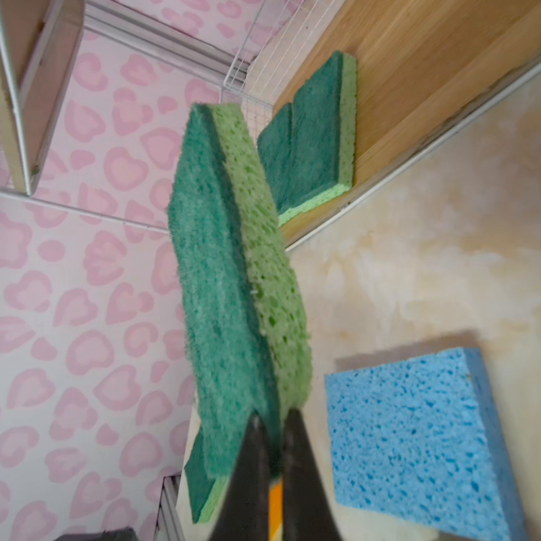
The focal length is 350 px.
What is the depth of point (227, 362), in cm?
10.5
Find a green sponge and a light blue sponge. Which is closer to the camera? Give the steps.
Green sponge: pixel (276, 294), depth ≈ 9.8 cm
Light blue sponge: pixel (417, 443), depth ≈ 18.8 cm
Depths: 9.8 < 18.8
Closer to the camera: green sponge
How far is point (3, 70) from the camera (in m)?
0.179
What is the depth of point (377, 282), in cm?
25.1
